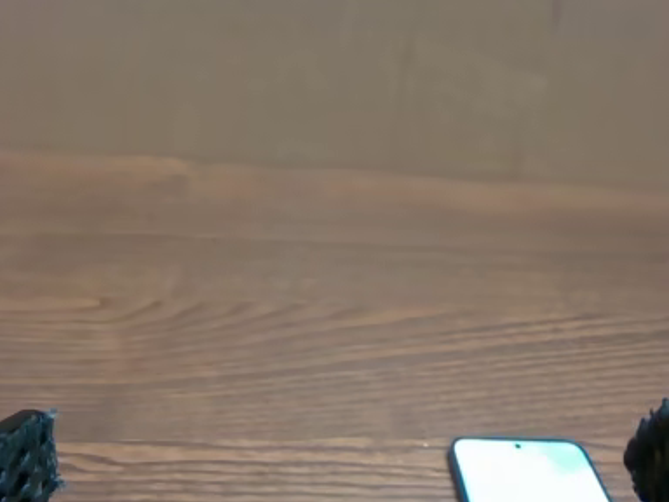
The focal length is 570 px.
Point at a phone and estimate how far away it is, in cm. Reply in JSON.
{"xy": [533, 501], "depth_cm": 27.9}
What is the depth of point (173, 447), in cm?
29.0
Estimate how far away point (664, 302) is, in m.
0.460
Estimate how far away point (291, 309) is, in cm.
39.9
